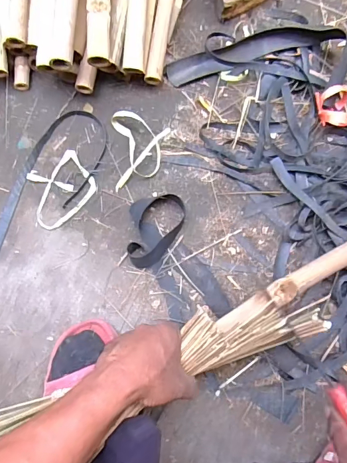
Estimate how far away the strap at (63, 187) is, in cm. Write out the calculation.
Opposite edges: (36, 214), (95, 179)
Real size ≈ 10.6 cm
Apparent size = sqrt((95 - 36)^2 + (214 - 179)^2) = 69 px
Focal length ≈ 400 px
Depth = focal length * real size / apparent size = 400 * 10.6 / 69 = 61.4 cm
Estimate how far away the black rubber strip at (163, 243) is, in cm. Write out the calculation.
Opposite edges: (151, 197), (151, 267)
Real size ≈ 10.5 cm
Apparent size = 267 - 197 = 70 px
Depth = focal length * real size / apparent size = 400 * 10.5 / 70 = 60.0 cm
